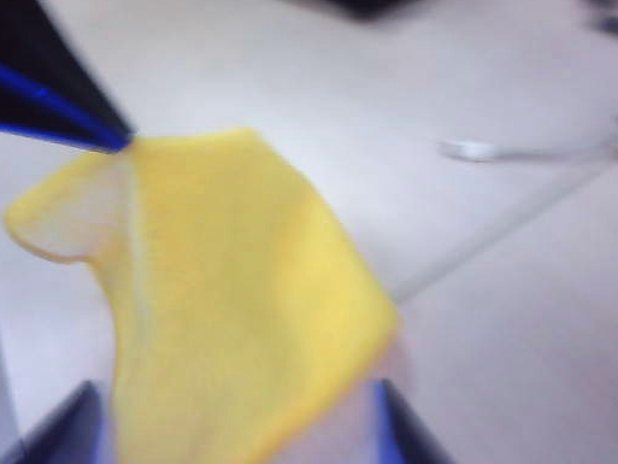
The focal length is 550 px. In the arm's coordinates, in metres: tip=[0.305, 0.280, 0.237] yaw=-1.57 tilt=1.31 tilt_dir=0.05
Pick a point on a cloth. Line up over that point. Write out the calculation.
Cloth: at (248, 306)
Going straight down, the gripper lands: below the image
Gap right in the image ≈ -0.038 m
Gap up in the image ≈ 0.101 m
Image right, in the arm's axes = (cos(yaw), sin(yaw)) = (cos(-1.57), sin(-1.57)) = (0.001, -1.000)
Image up, in the arm's axes = (-sin(yaw), cos(yaw)) = (1.000, 0.001)
Move = gap right × image right + gap up × image up = -0.038 × (0.001, -1.000) + 0.101 × (1.000, 0.001) = (0.101, 0.038) m
Target = tip + move = (0.305, 0.280) + (0.101, 0.038) = (0.406, 0.318) m
Distance to move = √(0.101² + 0.038²) = 0.108 m
Lined up to begin with (within 0.02 m)? 0.108 ≥ 0.02, so no
